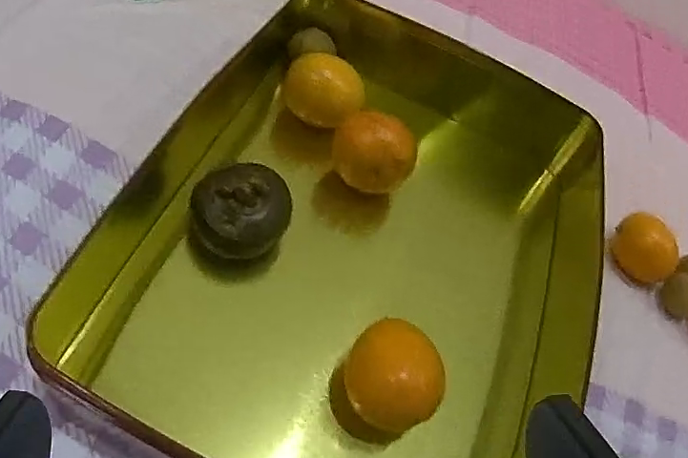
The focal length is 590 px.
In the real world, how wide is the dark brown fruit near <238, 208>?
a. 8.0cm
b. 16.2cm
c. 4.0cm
c
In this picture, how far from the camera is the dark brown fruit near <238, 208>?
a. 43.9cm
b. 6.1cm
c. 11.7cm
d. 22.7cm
d
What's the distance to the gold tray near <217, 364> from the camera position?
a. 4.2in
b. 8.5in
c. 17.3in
b
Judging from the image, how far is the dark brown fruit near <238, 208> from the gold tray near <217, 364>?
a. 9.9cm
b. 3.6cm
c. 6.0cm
c
